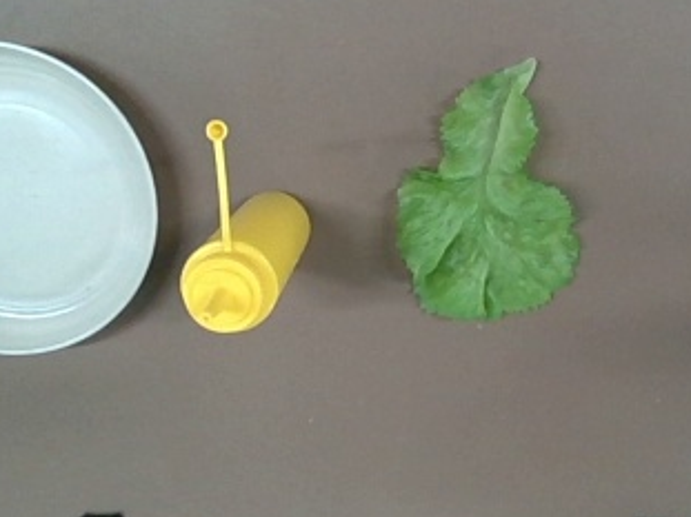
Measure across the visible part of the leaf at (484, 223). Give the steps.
Actual span ≈ 14.0 cm
Edges: (455, 105), (506, 314)
Span in the image = √((506 − 455)² + (314 − 105)²) = 215 px
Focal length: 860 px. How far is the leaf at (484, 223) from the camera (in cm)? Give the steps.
Distance = focal length × actual span ÷ span in the image = 860 × 14.0 ÷ 215 = 56.0 cm
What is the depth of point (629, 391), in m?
0.58
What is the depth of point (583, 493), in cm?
60.2
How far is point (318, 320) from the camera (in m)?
0.57
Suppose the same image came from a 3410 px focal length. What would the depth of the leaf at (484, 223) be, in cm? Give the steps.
Distance = focal length × actual span ÷ span in the image = 3410 × 14.0 ÷ 215 = 222.0 cm
